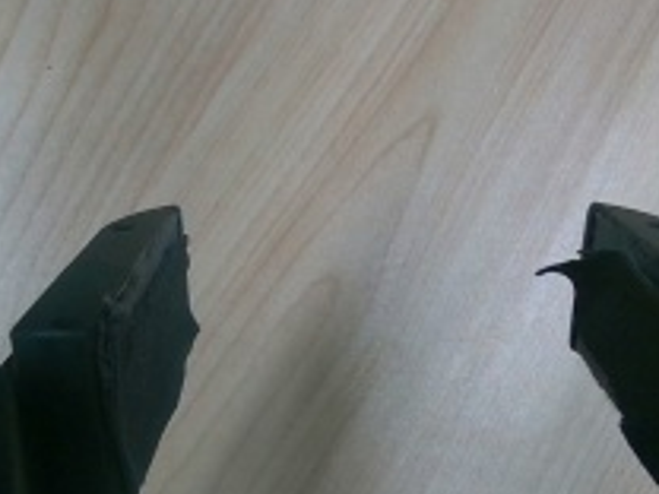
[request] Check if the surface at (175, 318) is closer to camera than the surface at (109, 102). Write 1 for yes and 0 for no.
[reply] 1
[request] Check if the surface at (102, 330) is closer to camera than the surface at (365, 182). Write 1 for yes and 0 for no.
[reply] 1
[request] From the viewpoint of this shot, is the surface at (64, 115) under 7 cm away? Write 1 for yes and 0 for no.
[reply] 0
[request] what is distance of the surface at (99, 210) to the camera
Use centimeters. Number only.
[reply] 16
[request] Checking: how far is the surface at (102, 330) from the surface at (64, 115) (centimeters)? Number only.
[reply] 11
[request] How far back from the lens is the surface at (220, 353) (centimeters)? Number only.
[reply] 16
